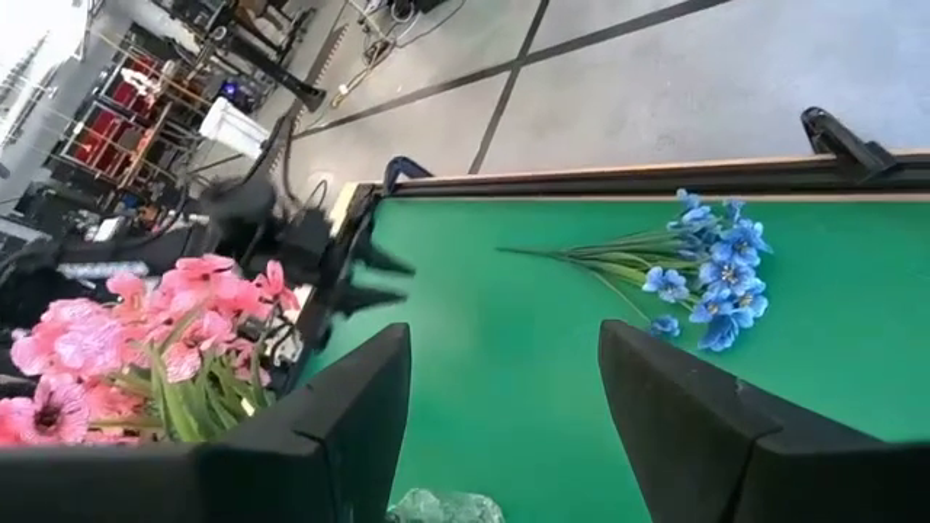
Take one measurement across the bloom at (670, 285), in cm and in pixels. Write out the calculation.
True span ≈ 3.4 cm
Edges: (647, 274), (687, 294)
Span in pixels = √((687 − 647)² + (294 − 274)²) = 45 px
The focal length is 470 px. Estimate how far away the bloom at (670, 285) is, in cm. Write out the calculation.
Distance = focal length × true span / span in pixels = 470 × 3.4 / 45 = 35.5 cm
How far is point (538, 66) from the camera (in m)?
2.215
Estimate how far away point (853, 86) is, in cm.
116.0
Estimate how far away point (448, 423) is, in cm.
54.7
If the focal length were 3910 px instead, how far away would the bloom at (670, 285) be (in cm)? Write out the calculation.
Distance = focal length × true span / span in pixels = 3910 × 3.4 / 45 = 295.4 cm
